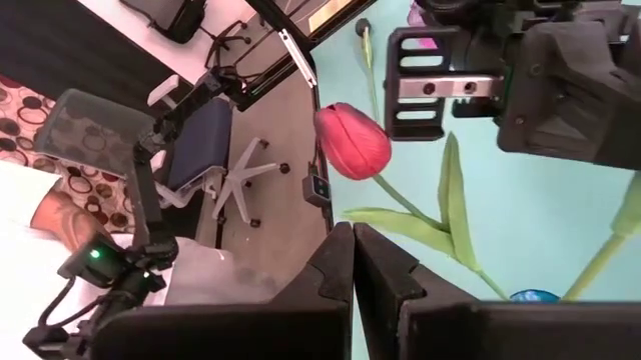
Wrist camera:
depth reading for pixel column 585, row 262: 33.6 centimetres.
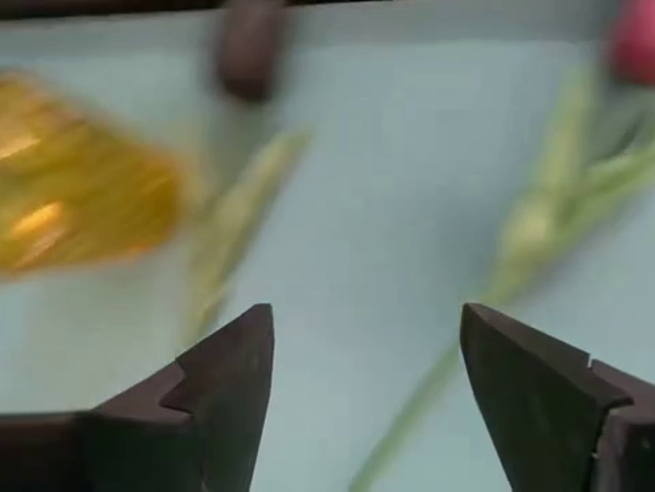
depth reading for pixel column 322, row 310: 20.5 centimetres.
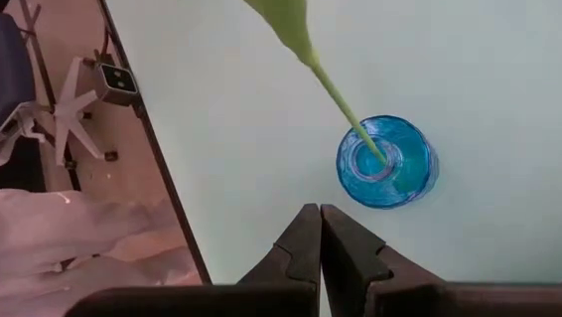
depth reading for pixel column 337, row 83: 31.9 centimetres.
